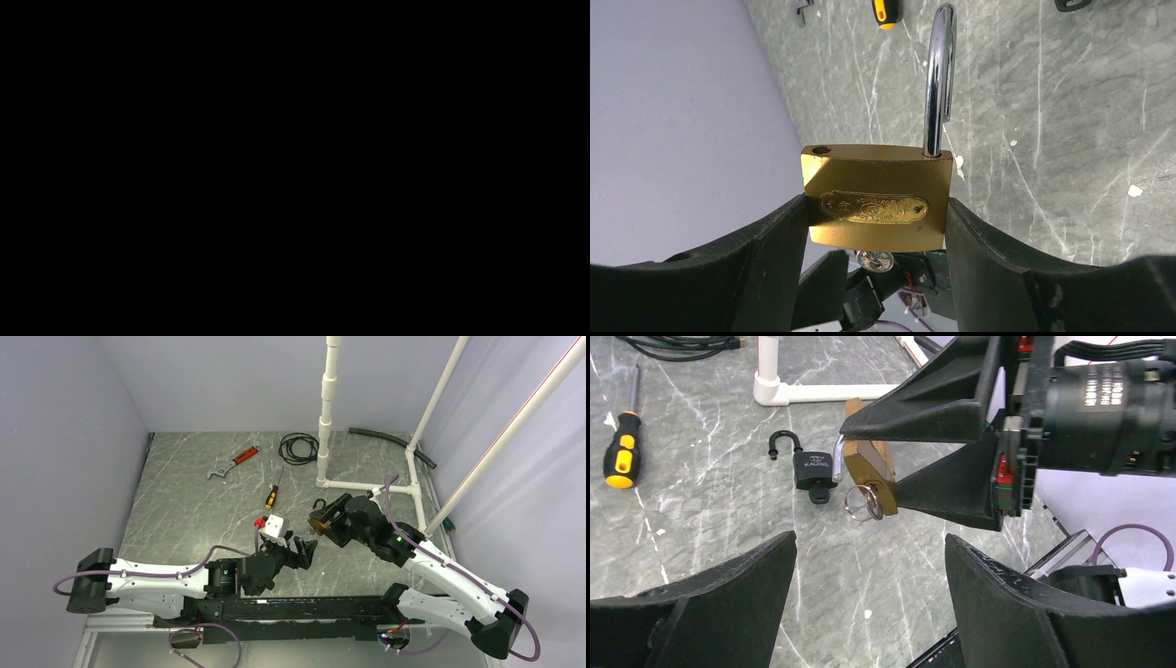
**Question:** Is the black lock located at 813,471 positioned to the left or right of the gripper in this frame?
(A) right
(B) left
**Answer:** B

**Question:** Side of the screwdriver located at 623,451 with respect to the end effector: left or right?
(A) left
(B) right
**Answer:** A

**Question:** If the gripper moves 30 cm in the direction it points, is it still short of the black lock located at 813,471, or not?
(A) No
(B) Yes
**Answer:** A

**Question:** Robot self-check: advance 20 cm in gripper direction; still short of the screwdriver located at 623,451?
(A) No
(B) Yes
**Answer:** A

